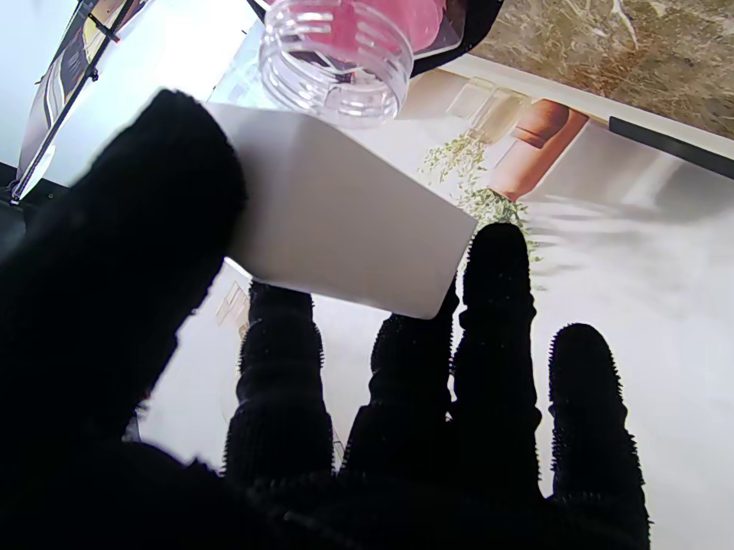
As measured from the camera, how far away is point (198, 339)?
1.009 metres

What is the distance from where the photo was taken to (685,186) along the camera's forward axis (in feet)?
1.636

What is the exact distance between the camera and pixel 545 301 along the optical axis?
56.5cm

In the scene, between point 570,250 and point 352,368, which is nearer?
point 570,250

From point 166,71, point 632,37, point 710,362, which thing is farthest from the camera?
point 166,71

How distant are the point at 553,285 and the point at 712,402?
211 millimetres

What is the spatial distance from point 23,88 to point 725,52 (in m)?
3.835

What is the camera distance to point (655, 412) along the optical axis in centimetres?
44.7

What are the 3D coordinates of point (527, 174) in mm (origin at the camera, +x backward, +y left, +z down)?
(-636, -243, -152)

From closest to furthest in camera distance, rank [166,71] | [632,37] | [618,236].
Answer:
[632,37] < [618,236] < [166,71]

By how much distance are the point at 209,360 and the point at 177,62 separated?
2.297 metres

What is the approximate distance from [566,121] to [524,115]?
72 millimetres

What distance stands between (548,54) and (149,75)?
9.000 feet

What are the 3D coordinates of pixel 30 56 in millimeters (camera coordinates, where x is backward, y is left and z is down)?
(-2717, 2202, -1428)

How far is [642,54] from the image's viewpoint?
1.239 feet

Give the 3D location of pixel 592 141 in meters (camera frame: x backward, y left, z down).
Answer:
(-0.588, -0.317, -0.187)

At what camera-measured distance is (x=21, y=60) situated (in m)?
2.723

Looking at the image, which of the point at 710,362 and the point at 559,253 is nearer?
the point at 710,362

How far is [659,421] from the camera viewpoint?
44.1 centimetres

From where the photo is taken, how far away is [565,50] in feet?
1.508

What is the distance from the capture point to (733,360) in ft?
1.379

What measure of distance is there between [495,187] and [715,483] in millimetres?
453
